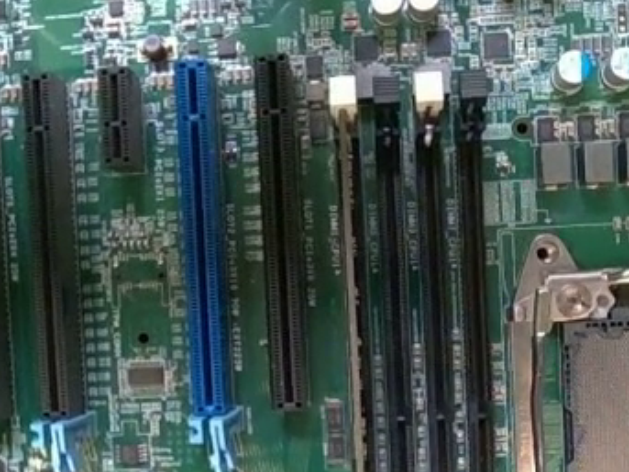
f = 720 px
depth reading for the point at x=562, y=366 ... 0.182 m
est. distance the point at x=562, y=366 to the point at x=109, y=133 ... 0.131 m
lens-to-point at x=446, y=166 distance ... 0.189 m
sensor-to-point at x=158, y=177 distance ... 0.197 m
